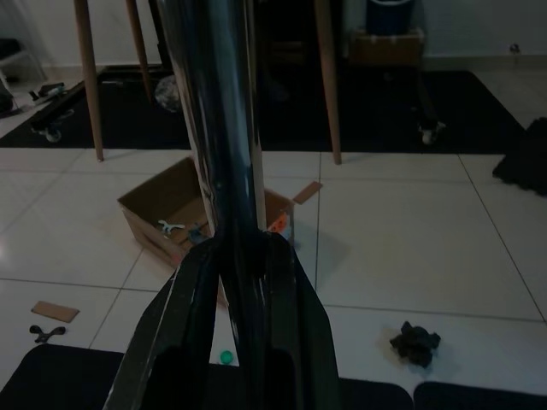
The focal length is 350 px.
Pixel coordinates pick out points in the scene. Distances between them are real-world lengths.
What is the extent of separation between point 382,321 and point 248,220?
2.768 ft

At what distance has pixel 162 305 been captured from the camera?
7.6cm

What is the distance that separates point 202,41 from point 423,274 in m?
0.987

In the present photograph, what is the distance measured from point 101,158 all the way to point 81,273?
0.640 metres

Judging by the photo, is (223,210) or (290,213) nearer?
(223,210)

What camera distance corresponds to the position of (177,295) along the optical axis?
78mm

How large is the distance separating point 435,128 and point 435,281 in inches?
26.91

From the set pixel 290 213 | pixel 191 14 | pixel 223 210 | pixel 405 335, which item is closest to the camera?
pixel 191 14

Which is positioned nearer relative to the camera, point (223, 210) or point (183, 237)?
point (223, 210)

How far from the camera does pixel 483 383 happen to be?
71.8 cm

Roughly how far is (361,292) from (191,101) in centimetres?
90.1

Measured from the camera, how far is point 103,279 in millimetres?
1001

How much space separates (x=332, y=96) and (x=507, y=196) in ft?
2.228

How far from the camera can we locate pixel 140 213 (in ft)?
3.524

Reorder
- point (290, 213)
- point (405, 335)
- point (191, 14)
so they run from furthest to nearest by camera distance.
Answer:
point (290, 213) → point (405, 335) → point (191, 14)

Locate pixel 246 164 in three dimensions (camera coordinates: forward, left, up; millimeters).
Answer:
(90, 7, 10)

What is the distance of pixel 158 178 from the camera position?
107.9 centimetres

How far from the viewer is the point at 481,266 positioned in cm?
94.2

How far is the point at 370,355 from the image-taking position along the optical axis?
2.562ft

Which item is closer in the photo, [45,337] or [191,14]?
[191,14]

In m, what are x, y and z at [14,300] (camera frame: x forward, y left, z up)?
(0.973, 0.728, -0.278)

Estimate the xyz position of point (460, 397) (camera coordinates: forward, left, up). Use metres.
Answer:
(0.700, -0.379, -0.397)

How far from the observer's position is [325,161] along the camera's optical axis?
138.3 cm
